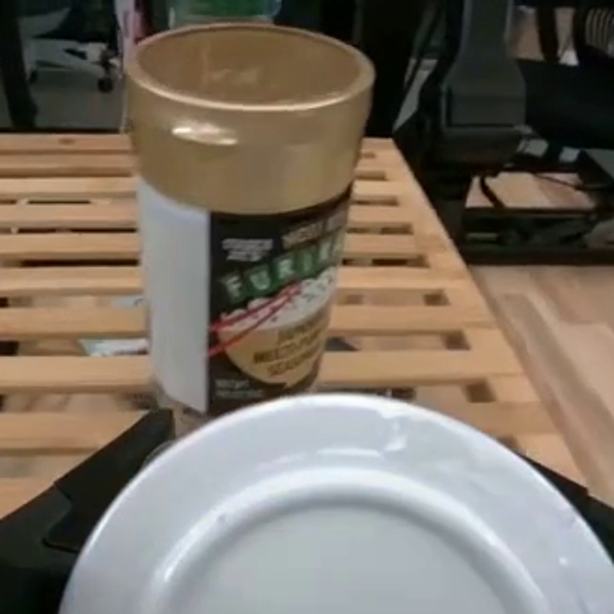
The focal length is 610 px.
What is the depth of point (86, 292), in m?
0.252
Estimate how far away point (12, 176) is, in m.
0.329
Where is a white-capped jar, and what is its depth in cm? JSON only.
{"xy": [349, 542], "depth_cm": 5.9}
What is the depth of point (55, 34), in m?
2.770
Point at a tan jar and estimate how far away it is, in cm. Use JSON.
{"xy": [243, 206], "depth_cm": 13.6}
